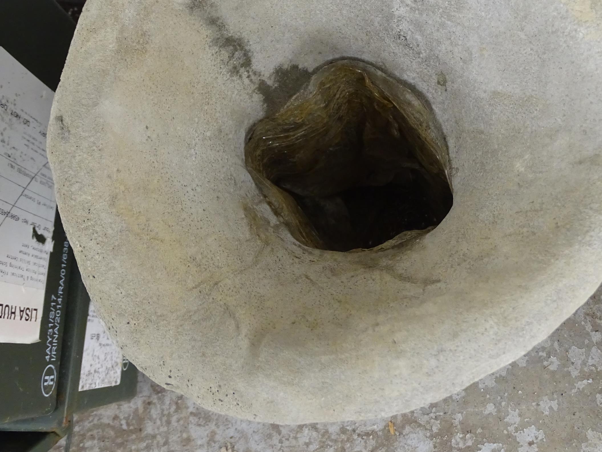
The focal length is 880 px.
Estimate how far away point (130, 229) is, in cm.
52.3
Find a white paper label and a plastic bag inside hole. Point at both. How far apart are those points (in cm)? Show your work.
White paper label: at (99, 356), depth ≈ 78.5 cm
Plastic bag inside hole: at (352, 161), depth ≈ 76.0 cm
Gap in the image plane ≈ 28.6 cm
Depth gap = 78.5 - 76.0 = 2.5 cm
Straight-line distance = sqrt(gap in the image plane^2 + depth gap^2) = sqrt(28.6^2 + 2.5^2) = 28.7 cm
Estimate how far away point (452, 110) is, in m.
0.58
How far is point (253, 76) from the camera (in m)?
0.59
